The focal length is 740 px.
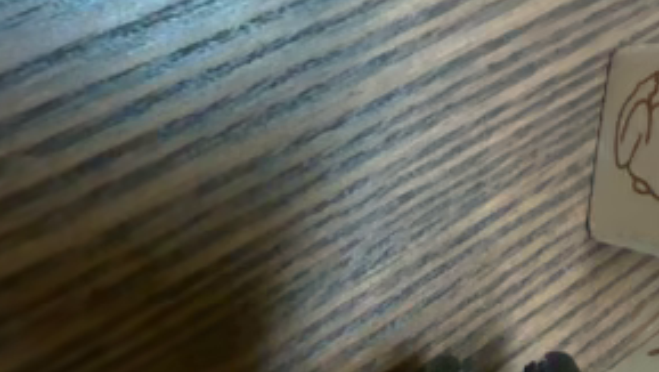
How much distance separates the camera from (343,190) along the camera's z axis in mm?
98

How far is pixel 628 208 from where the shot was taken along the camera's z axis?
9.9 cm

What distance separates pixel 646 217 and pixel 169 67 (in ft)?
0.21

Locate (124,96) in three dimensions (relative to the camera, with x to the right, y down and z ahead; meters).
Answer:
(-0.023, -0.010, 0.091)

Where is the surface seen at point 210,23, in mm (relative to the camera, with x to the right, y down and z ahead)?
(-14, -19, 92)

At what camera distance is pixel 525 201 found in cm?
10.6

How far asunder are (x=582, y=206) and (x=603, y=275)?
12mm

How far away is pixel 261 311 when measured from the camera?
0.318 ft

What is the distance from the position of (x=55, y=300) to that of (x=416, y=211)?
0.143ft

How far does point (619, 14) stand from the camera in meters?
0.11

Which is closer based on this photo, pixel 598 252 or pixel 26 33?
pixel 26 33

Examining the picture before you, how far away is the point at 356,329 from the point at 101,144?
3.9 centimetres

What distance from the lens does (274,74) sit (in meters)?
0.10

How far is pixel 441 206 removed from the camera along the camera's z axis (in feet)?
0.34

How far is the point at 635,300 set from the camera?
11.3 centimetres

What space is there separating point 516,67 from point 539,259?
0.03 m

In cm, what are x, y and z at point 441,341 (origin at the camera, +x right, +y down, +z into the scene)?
(1.6, 2.2, 10.4)

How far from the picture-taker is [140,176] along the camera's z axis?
0.09 metres
